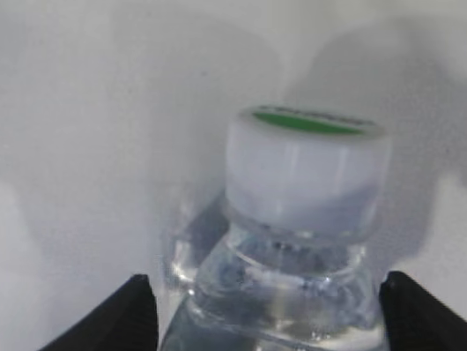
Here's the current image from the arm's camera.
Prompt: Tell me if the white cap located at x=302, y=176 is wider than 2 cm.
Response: Yes

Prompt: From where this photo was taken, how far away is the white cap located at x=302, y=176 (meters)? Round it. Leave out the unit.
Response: 0.10

